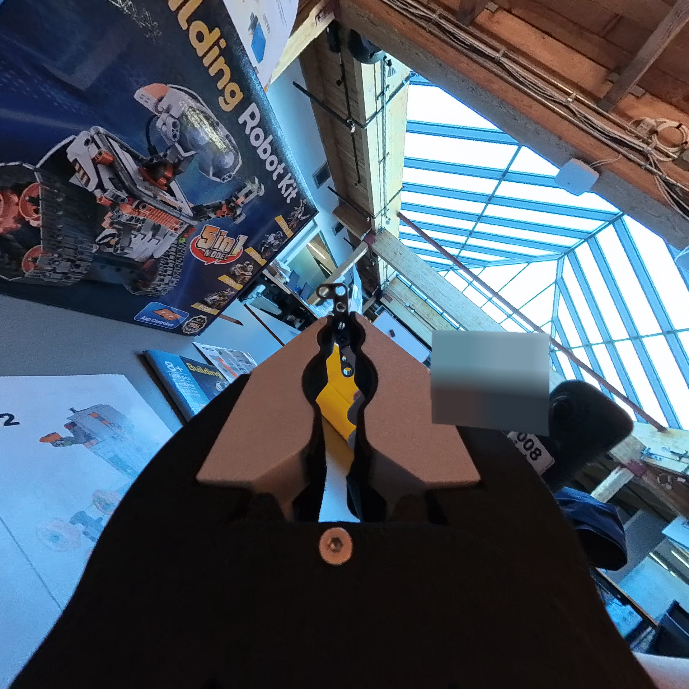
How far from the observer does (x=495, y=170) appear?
15.442 ft

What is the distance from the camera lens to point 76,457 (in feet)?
0.465

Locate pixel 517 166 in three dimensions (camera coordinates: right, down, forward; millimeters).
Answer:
(2631, -2701, 4392)

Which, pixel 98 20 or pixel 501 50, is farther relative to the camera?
pixel 501 50

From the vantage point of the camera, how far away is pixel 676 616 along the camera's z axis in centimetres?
117.3

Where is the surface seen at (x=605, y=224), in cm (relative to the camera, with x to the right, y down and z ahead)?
(402.8, -185.5, 446.6)

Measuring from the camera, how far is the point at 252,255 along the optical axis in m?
0.329

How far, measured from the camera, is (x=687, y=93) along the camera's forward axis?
6.121 feet

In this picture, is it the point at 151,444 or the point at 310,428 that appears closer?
the point at 310,428

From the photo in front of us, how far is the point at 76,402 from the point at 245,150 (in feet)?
0.701

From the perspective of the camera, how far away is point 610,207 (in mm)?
4157

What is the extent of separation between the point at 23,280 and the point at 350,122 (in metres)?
4.802

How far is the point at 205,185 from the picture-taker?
229mm

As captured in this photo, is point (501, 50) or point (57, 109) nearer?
point (57, 109)

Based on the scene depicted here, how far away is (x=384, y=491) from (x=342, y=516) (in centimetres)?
26.5

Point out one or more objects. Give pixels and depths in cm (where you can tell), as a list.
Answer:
- small dark perforated beam [337,298]: 13.9 cm
- yellow bin [332,391]
- booklet [186,376]: 26.6 cm

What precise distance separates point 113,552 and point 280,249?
349mm

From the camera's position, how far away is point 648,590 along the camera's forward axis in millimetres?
4503
